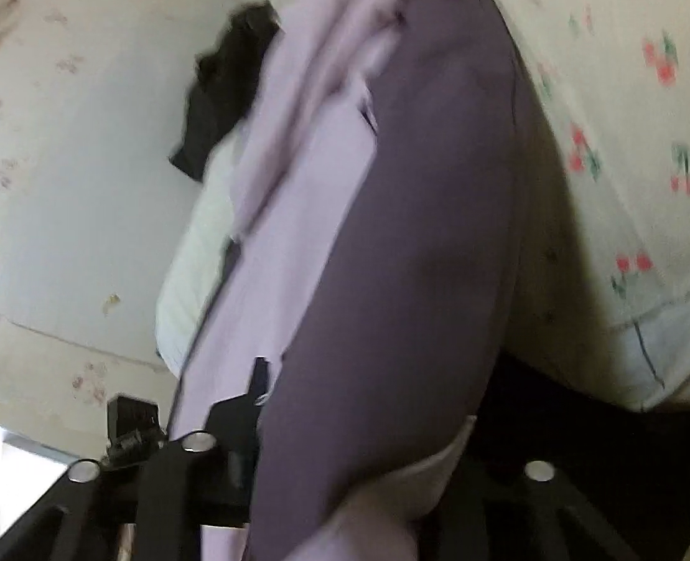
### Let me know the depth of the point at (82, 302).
97.0 centimetres

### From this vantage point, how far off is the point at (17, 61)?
96.0 centimetres

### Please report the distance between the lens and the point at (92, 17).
111.1 centimetres

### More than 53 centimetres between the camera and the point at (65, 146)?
yes

